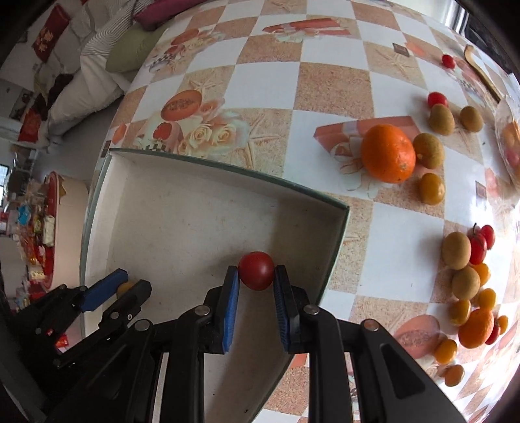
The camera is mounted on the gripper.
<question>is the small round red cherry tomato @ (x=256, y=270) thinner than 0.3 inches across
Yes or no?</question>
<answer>no</answer>
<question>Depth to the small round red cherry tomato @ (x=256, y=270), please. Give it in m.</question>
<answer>0.110</answer>
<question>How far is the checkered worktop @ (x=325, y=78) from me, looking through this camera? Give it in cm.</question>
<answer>13.2</answer>
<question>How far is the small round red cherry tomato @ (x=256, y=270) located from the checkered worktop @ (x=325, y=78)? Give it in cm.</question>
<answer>16.4</answer>
